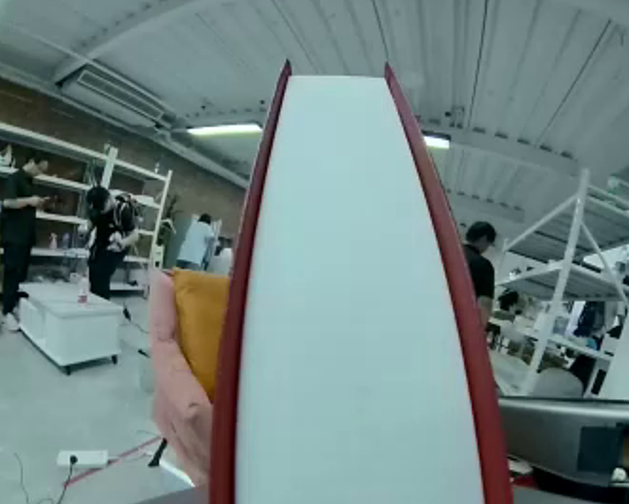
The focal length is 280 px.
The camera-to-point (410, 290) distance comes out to 7cm.
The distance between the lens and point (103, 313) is 177cm.
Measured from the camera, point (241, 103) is 380cm away.
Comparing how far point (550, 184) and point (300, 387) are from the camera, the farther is point (550, 184).
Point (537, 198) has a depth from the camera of 359cm.
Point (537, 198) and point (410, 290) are 482cm apart.
